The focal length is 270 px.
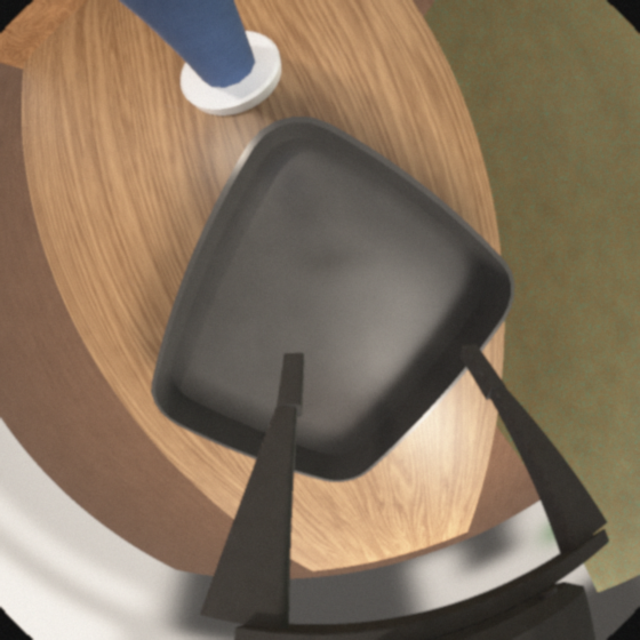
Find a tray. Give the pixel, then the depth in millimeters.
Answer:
(329,295), 245 millimeters

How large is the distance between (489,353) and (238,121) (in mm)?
371

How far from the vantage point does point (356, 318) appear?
0.837 ft

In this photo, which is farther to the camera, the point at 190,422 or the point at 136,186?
the point at 190,422

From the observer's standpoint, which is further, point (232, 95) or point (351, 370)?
point (351, 370)

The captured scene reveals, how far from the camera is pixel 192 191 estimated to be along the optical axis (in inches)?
7.99

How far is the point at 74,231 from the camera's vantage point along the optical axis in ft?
0.659

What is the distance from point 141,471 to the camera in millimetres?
1576

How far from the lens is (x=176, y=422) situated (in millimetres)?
245

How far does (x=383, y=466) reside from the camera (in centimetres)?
35.5

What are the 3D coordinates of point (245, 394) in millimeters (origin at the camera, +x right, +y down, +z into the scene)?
(-84, 84, 285)

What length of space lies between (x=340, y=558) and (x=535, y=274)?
0.912 metres

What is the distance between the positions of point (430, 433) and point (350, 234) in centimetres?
29.0

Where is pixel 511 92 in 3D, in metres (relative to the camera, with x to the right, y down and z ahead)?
(0.389, -0.463, 0.296)

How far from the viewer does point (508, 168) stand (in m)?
0.441

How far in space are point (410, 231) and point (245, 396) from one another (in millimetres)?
244

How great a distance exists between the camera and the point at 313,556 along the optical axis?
523 mm

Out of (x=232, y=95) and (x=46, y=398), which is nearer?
(x=232, y=95)
